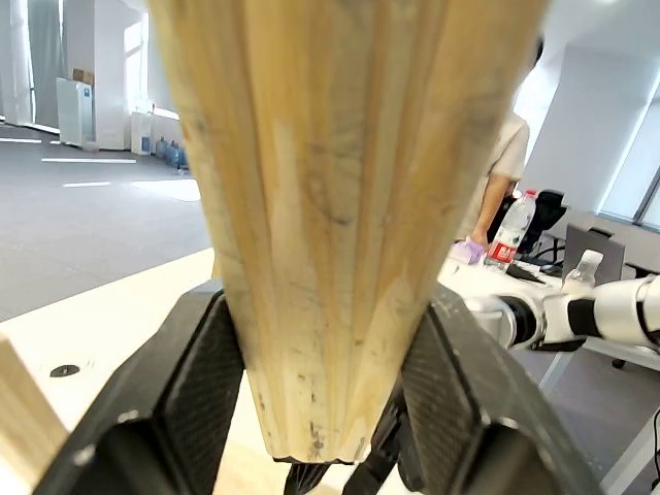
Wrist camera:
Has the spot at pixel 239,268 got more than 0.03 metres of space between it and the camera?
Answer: Yep
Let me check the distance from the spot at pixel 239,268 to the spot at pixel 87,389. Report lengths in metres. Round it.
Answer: 0.42
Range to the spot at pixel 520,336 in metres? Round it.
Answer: 0.34
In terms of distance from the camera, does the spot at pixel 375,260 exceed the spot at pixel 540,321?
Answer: Nope
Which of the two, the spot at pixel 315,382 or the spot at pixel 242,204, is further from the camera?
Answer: spot at pixel 315,382
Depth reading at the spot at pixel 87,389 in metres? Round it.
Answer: 0.36
